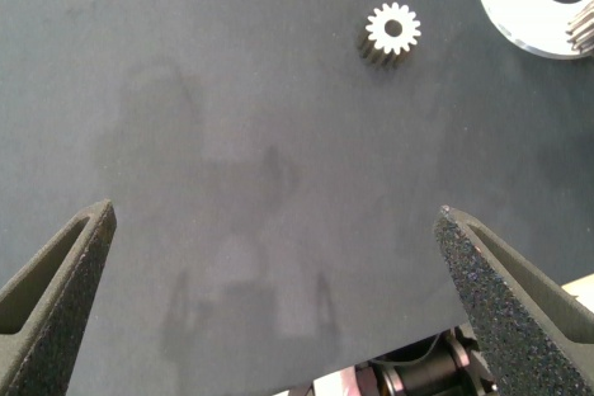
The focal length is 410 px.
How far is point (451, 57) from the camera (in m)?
0.345
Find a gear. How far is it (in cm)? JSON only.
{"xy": [391, 32], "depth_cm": 33.0}
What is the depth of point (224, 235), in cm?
32.8
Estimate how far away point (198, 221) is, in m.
0.328
